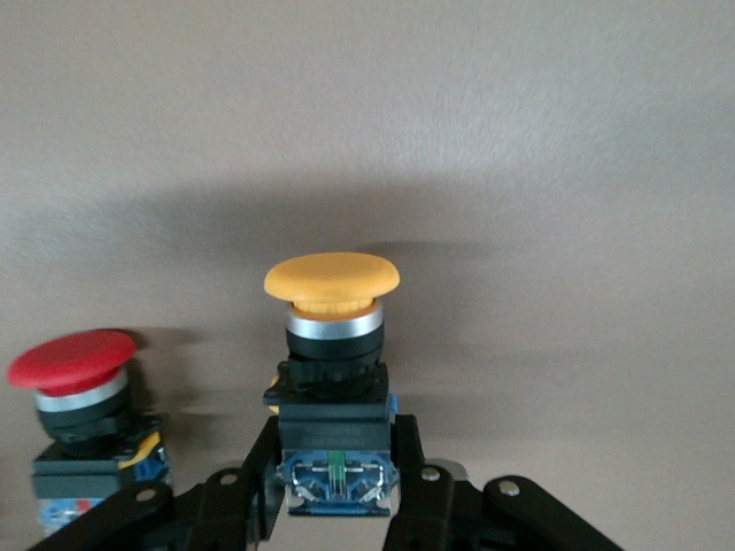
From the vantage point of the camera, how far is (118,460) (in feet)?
0.52

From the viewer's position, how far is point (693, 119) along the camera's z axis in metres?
0.15

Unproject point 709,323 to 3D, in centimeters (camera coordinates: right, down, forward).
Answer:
(12.7, 1.7, 16.4)

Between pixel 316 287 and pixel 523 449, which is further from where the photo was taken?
pixel 523 449

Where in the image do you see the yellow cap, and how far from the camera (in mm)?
(331, 278), 133 mm

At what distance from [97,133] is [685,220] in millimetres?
215

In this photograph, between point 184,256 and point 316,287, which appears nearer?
point 316,287

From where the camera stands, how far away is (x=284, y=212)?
16.4 centimetres

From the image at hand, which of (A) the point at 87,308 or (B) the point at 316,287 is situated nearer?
(B) the point at 316,287

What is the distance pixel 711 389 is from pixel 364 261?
144 mm

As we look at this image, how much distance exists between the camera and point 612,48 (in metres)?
0.15

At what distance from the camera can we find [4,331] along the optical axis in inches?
7.07

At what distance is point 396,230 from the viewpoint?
0.535 ft

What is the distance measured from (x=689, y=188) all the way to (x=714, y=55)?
4.3 cm

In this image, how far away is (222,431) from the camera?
0.605ft

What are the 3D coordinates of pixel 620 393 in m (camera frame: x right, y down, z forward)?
(0.098, 0.045, 0.172)

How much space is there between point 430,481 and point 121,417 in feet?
0.39

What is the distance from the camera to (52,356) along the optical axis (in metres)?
0.16
